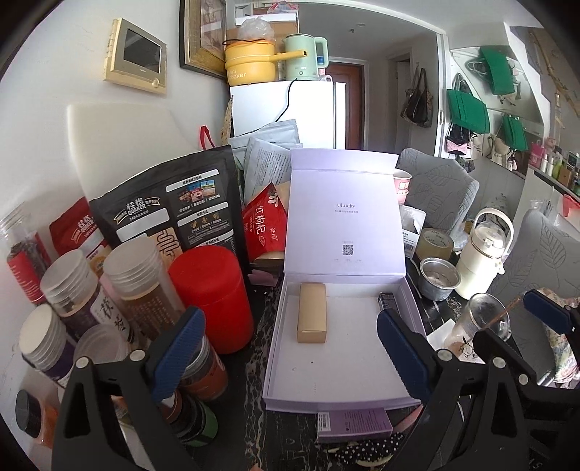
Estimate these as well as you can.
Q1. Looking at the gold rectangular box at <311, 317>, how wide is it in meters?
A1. about 0.044 m

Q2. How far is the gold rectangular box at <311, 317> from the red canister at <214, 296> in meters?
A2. about 0.155 m

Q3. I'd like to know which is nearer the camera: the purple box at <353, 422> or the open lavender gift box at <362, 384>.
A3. the purple box

